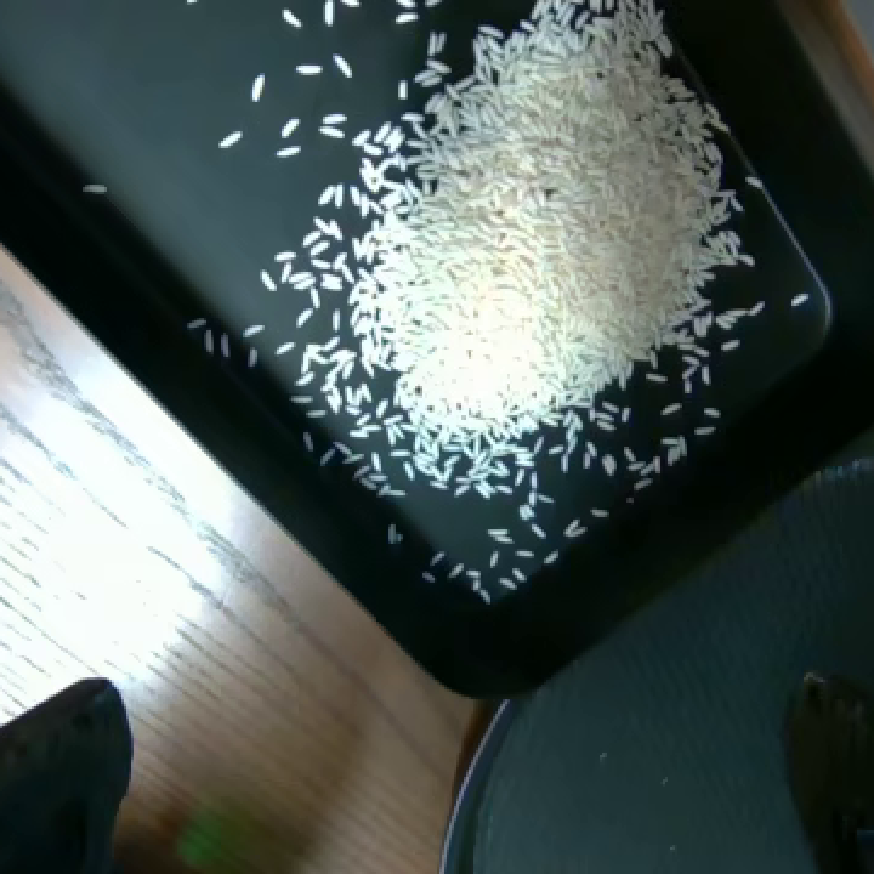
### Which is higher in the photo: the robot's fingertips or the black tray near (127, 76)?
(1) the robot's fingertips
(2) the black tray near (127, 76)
2

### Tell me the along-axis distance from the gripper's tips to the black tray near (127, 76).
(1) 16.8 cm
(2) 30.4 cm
1

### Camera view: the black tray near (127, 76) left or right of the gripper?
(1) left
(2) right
1

